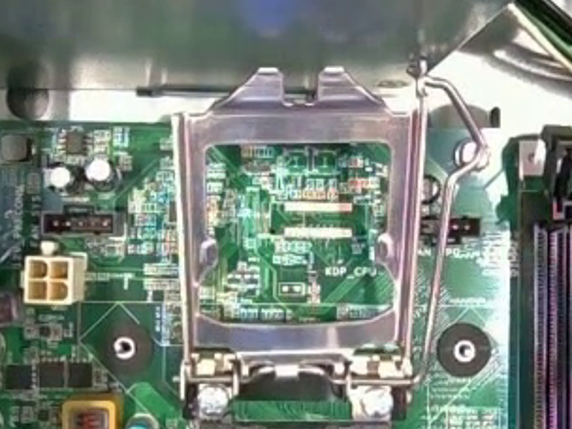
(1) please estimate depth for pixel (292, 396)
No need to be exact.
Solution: 16 centimetres
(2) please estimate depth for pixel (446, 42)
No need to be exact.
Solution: 13 centimetres
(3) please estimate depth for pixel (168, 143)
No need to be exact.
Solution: 17 centimetres
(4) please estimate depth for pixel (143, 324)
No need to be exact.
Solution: 16 centimetres
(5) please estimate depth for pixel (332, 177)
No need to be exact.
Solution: 17 centimetres
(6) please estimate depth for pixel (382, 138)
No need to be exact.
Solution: 14 centimetres
